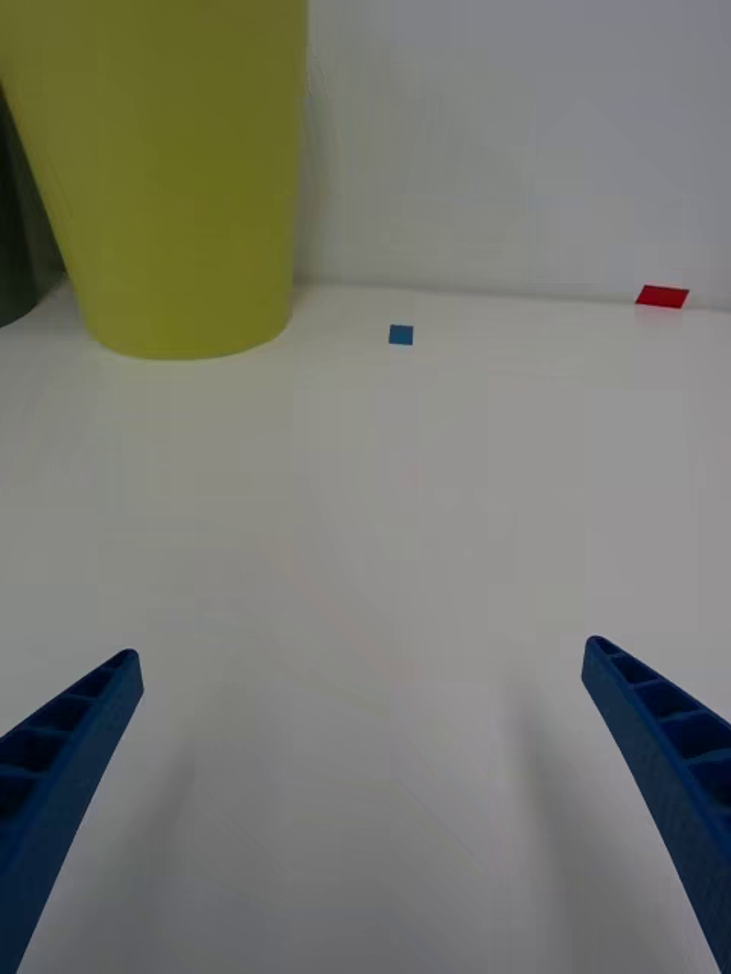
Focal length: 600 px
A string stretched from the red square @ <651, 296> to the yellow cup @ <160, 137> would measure 46.1 centimeters.
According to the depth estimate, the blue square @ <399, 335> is 48.1 centimeters from the camera.
